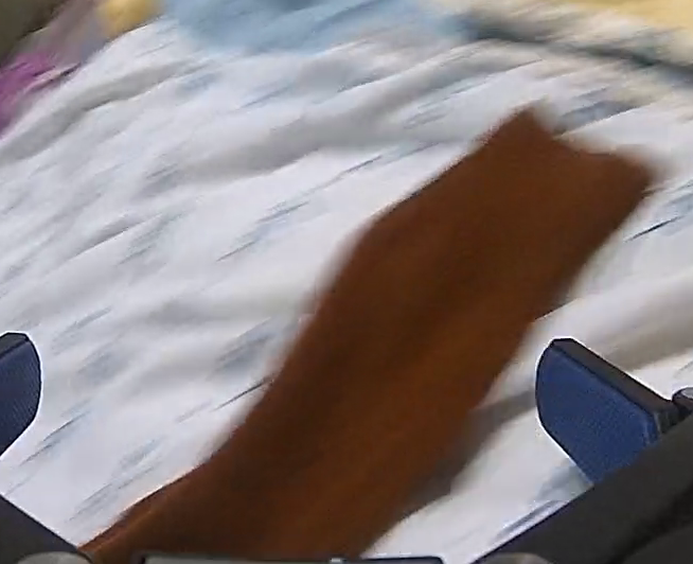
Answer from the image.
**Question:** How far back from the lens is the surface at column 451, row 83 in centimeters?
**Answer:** Approx. 29.0 cm

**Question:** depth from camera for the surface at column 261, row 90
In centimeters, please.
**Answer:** Approx. 37.2 cm

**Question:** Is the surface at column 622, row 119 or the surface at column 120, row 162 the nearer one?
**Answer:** The surface at column 622, row 119

